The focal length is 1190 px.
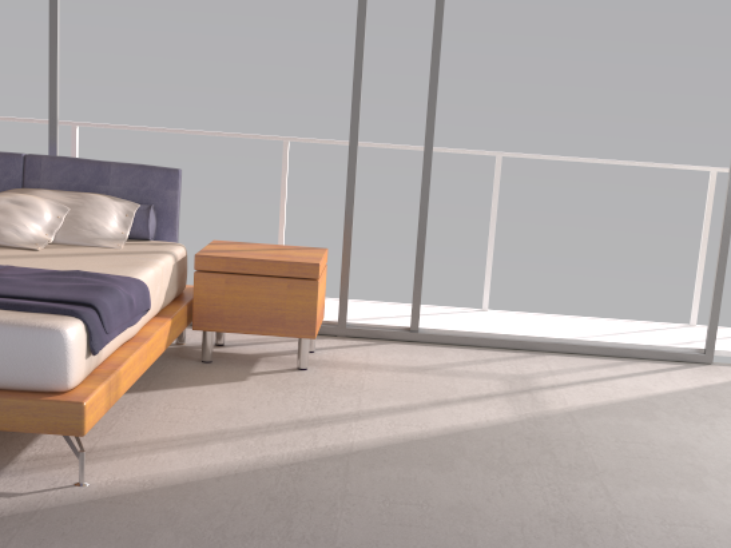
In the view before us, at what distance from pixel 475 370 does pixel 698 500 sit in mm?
2000

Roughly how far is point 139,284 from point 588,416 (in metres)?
2.16

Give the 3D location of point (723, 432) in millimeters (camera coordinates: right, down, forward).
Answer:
(1655, 731, 5425)

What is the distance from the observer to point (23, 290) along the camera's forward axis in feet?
14.9

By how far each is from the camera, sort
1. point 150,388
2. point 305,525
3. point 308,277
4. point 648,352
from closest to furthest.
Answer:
1. point 305,525
2. point 150,388
3. point 308,277
4. point 648,352

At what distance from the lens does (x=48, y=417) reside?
4.13m

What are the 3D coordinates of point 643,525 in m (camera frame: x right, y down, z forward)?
(0.99, 0.89, 4.14)

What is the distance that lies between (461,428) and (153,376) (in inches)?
61.6

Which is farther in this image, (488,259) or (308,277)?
(488,259)

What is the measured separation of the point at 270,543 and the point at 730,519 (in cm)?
172

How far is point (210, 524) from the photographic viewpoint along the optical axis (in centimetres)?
388

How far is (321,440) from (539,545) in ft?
4.19

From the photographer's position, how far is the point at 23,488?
4.10 meters

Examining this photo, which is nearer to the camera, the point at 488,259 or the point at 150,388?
the point at 150,388

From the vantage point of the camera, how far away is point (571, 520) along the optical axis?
13.6ft

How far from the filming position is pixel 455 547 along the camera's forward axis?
3.83 metres

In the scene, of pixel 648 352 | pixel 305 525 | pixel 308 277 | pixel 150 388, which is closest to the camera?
pixel 305 525

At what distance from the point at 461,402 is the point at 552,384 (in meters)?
0.71

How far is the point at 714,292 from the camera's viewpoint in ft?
22.2

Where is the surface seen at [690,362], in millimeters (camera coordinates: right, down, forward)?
(1885, 516, 6852)

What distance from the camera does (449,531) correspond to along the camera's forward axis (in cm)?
397

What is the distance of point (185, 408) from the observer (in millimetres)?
5226
